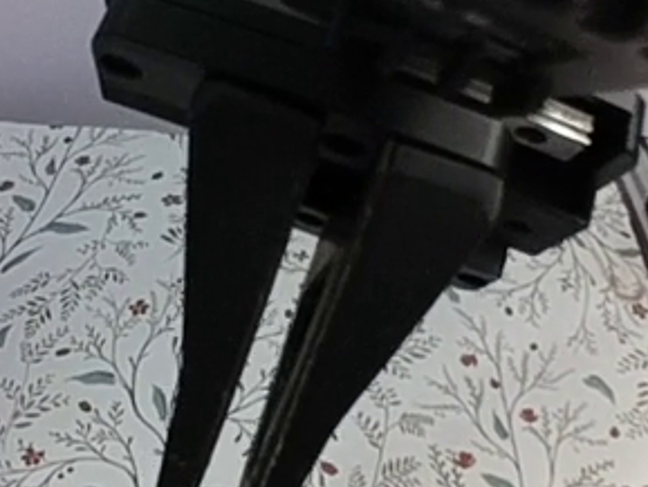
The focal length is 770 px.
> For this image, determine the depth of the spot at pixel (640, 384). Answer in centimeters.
48.2
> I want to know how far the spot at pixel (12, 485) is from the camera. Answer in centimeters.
39.3
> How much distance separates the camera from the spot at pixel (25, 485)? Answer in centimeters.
39.5
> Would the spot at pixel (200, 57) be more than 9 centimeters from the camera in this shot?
yes
